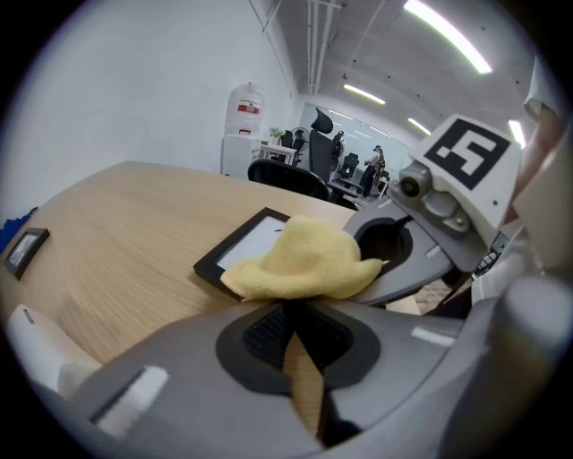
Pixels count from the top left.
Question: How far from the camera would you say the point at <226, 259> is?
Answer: 13.8cm.

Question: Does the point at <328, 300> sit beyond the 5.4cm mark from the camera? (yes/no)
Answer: Yes.

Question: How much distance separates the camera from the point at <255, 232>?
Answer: 18.6cm.

